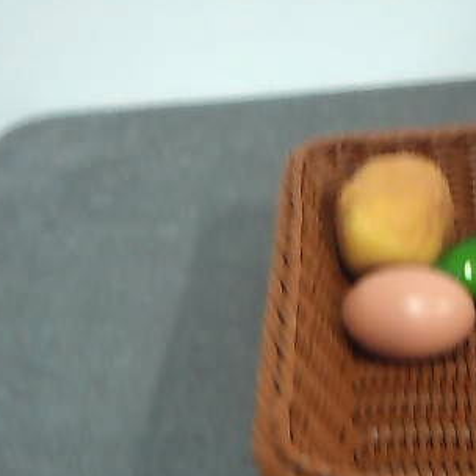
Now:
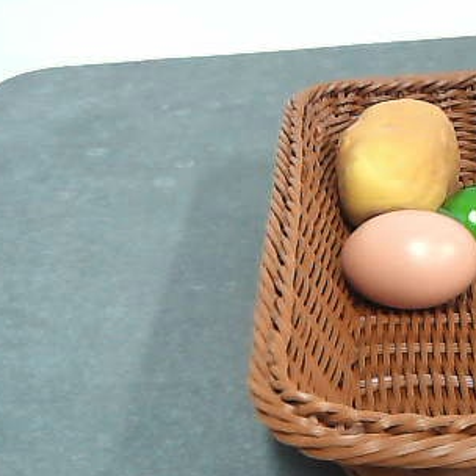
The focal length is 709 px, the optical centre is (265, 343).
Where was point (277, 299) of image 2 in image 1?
[279, 361]
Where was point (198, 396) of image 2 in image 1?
[203, 448]
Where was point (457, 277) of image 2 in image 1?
[453, 331]
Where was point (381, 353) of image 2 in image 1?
[381, 405]
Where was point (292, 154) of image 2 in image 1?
[291, 210]
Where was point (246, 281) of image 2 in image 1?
[249, 331]
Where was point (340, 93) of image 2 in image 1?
[337, 146]
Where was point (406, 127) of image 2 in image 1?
[401, 185]
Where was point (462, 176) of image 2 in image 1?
[457, 228]
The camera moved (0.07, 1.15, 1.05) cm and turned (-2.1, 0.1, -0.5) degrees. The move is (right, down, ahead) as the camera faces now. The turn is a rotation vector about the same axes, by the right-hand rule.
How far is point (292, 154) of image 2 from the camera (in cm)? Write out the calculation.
Same point in image 1: (291, 210)
Lens distortion: small
Without the rotation = (291, 210) rotated by (2.1, -0.1, 0.5) degrees = (291, 183)
Shift in y = 183 - 154 = 29 px
Pixels from centre = 183 - 343 = -160 px
Depth = (focal length × move down - pixels from centre × move ahead) / shift = (709 × 1.15 - (-160) × 1.05) / 29 = (815.35 - (-168)) / 29 = 983.35 / 29 = 33.9 cm
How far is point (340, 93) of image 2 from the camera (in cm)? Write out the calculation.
Same point in image 1: (337, 146)
Lens distortion: small
Without the rotation = (337, 146) rotated by (2.1, -0.1, 0.5) degrees = (338, 118)
Shift in y = 118 - 93 = 25 px
Pixels from centre = 118 - 343 = -225 px
Depth = (focal length × move down - pixels from centre × move ahead) / shift = (709 × 1.15 - (-225) × 1.05) / 25 = (815.35 - (-236.25)) / 25 = 1051.6 / 25 = 42.1 cm
